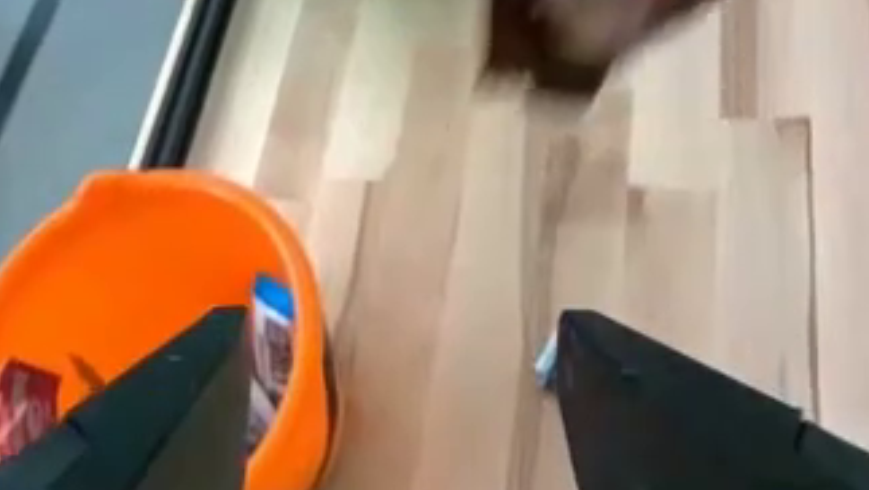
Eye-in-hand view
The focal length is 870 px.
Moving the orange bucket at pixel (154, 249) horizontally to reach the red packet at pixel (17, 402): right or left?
Left.
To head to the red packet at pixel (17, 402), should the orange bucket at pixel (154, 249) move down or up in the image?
Down.
